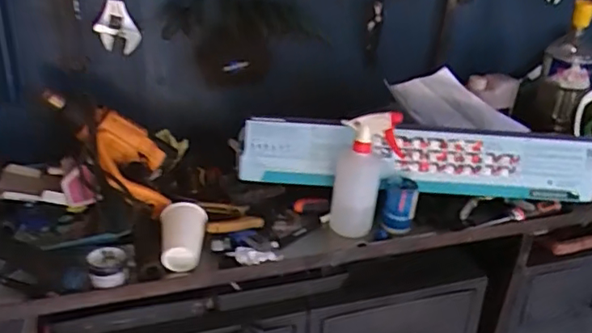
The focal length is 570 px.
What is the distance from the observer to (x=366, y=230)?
0.951 m

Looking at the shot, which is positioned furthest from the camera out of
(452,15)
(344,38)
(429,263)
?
(452,15)

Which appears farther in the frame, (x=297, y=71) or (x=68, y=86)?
(x=297, y=71)

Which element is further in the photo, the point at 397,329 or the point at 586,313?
the point at 586,313

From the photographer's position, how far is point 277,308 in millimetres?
954

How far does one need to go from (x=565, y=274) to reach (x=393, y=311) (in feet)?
1.213

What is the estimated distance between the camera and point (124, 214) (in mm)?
942

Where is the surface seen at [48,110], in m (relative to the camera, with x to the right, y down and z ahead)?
(-0.431, -0.098, 0.990)

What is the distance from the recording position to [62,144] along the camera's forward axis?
3.345 feet

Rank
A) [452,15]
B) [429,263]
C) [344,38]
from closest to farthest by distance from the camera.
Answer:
[429,263], [344,38], [452,15]

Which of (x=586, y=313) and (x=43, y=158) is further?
(x=586, y=313)

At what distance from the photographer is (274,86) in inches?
45.38

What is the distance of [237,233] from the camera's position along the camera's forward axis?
2.987 feet

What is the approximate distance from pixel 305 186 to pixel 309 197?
2.1 cm

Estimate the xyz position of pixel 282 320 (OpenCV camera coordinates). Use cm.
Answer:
(-2.2, 25.4, 93.5)

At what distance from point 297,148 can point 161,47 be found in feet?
0.979

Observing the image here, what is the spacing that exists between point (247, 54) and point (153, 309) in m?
0.490

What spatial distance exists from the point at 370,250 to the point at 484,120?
388mm

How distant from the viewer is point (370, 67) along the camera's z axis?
3.883 ft

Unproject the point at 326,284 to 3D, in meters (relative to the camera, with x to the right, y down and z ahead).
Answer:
(0.052, 0.201, 0.965)

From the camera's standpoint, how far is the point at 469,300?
1068 mm

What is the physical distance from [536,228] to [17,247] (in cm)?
85.6

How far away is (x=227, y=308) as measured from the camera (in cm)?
93.2
